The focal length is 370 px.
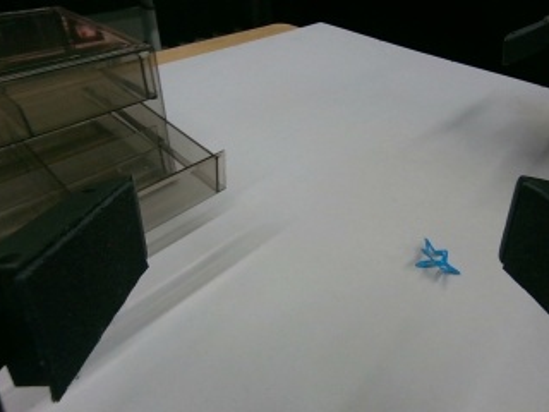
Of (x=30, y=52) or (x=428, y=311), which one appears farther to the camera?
(x=30, y=52)

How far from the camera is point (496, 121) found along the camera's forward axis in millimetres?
402

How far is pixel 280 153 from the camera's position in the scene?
1.133 feet

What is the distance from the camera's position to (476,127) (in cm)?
39.1

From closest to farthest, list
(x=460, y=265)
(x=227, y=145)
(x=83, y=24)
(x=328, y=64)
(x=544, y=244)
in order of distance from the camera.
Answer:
(x=544, y=244)
(x=460, y=265)
(x=83, y=24)
(x=227, y=145)
(x=328, y=64)

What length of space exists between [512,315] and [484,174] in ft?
0.51

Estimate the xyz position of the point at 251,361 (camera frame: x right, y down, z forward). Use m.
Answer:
(-0.012, 0.080, 0.193)

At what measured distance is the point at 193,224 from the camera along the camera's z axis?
27.2cm

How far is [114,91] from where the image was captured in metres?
0.24

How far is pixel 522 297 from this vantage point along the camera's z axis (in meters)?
0.22

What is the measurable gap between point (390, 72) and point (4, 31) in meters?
0.42

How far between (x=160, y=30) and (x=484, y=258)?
1993 millimetres

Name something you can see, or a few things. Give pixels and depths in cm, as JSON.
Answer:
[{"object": "star", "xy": [434, 258], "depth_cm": 24.7}]

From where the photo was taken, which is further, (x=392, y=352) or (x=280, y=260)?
(x=280, y=260)

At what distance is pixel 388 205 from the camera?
0.29 m

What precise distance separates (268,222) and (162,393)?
0.431 ft

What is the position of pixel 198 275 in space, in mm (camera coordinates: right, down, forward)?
(-47, 43, 236)

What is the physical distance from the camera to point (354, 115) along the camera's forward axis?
405mm
